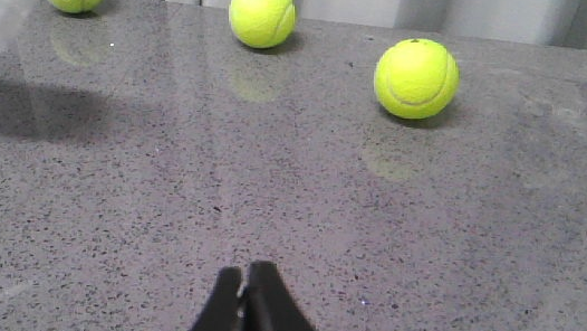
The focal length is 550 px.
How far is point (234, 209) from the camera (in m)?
0.364
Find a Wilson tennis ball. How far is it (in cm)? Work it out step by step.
Location: (417, 71)
Edge pixels: (374, 79), (459, 79)
Apparent size = 459 - 374 = 85 px
True size: about 6.7 cm
Distance = focal length * true size / apparent size = 550 * 6.7 / 85 = 43.4 cm
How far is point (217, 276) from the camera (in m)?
0.316
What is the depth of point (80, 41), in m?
0.562
